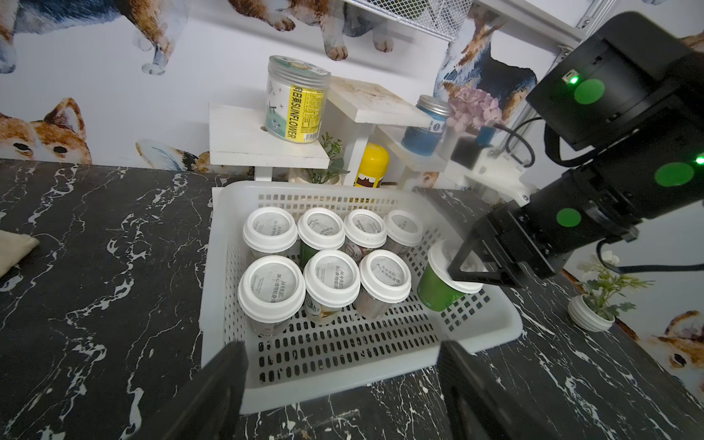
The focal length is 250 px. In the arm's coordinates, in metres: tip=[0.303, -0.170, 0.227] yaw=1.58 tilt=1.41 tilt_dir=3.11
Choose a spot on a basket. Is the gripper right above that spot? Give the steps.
Basket: at (334, 384)
Going straight down, the gripper lands: below the image
Gap right in the image ≈ 0.025 m
Gap up in the image ≈ 0.036 m
Image right, in the arm's axes = (cos(yaw), sin(yaw)) = (cos(1.58), sin(1.58)) = (-0.009, 1.000)
Image up, in the arm's axes = (-sin(yaw), cos(yaw)) = (-1.000, -0.009)
Move = gap right × image right + gap up × image up = 0.025 × (-0.009, 1.000) + 0.036 × (-1.000, -0.009) = (-0.036, 0.025) m
New position = tip + move = (0.303, -0.170) + (-0.036, 0.025) = (0.267, -0.145) m
Length of the move = √((-0.036)² + 0.025²) = 0.044 m
Lined up (within 0.02 m)? 0.044 ≥ 0.02, so no
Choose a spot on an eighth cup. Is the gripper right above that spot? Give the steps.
Eighth cup: at (436, 292)
Going straight down, the gripper lands: below the image
Gap right in the image ≈ 0.177 m
Gap up in the image ≈ 0.173 m
Image right, in the arm's axes = (cos(yaw), sin(yaw)) = (cos(1.58), sin(1.58)) = (-0.009, 1.000)
Image up, in the arm's axes = (-sin(yaw), cos(yaw)) = (-1.000, -0.009)
Move = gap right × image right + gap up × image up = 0.177 × (-0.009, 1.000) + 0.173 × (-1.000, -0.009) = (-0.175, 0.175) m
New position = tip + move = (0.303, -0.170) + (-0.175, 0.175) = (0.128, 0.005) m
Length of the move = √((-0.175)² + 0.175²) = 0.247 m
Lined up (within 0.02 m)? 0.247 ≥ 0.02, so no
